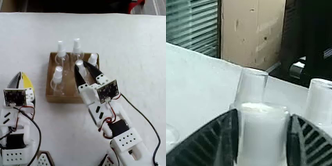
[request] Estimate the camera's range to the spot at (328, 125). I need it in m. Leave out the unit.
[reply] 0.219
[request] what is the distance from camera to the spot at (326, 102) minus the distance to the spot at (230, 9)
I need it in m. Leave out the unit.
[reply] -0.946
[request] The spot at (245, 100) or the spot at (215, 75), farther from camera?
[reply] spot at (215, 75)
